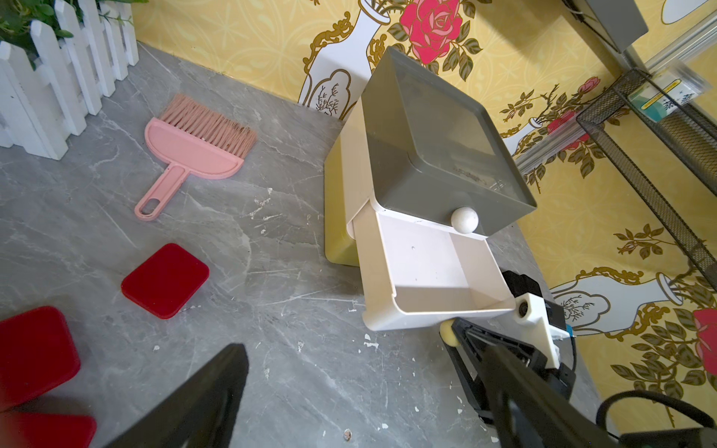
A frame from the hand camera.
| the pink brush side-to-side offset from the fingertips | left: 23.5 centimeters |
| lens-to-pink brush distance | 35.6 centimeters |
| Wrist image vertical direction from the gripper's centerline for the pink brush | up |
